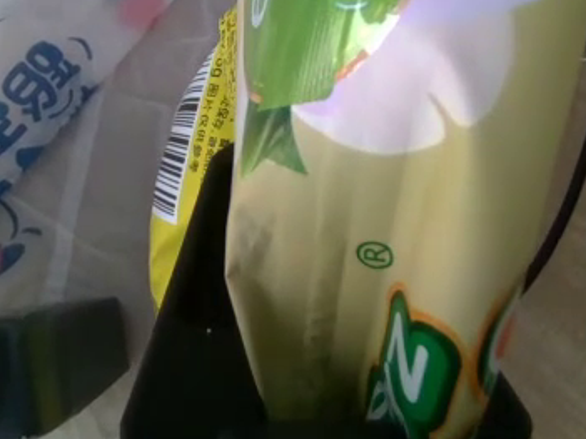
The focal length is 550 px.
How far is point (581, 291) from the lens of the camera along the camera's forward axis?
243 mm

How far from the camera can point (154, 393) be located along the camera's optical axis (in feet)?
0.227

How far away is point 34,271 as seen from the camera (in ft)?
0.780

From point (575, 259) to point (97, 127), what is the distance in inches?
8.52

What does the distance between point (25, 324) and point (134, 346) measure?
0.103 metres

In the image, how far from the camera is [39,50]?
0.214 meters

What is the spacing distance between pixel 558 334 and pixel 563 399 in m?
0.026

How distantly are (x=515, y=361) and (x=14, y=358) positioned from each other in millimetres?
198

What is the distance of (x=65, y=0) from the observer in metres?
0.209

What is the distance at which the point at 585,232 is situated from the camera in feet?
0.801

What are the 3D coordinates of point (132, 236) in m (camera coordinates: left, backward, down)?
(0.073, -0.241, 0.007)

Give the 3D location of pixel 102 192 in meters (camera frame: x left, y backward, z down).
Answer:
(0.088, -0.242, -0.012)

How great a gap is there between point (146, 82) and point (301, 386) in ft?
0.671

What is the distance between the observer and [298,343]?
0.071 m

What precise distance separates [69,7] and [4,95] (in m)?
0.046

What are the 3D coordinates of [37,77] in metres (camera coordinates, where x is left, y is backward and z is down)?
(0.109, -0.220, -0.061)

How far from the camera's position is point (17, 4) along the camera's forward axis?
19.6 cm

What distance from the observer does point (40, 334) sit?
0.462 ft
